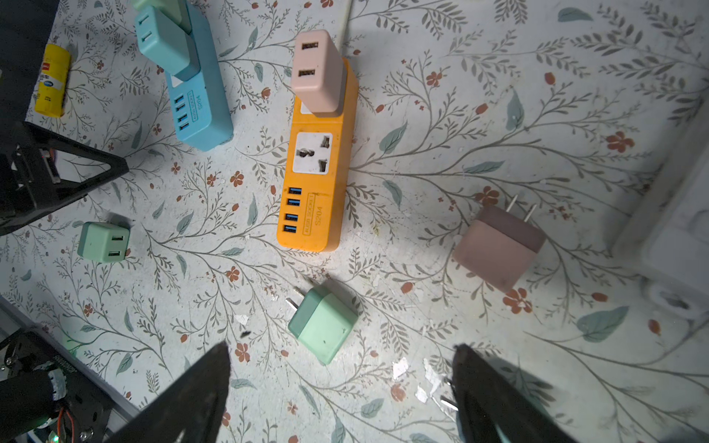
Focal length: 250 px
Prompt: Relative to the loose pink plug near column 499, row 249, how far left/right, up/down and forward/back is the mint plug near column 324, row 329, using the camera's directions? (in inches)
Response: left: 4.8, down: 2.5, forward: 1.3

Prompt: Is the orange power strip near column 318, row 180 within 0.4 in of where the gripper's forward line would pass?
Response: No.

Prompt: gripper too close to the free socket near column 312, row 153. which way should it move sideways, left or right?
Response: right

Prompt: Would the gripper fingertips undershoot the orange power strip near column 318, row 180 given a forward move of 3 in?
Response: Yes.

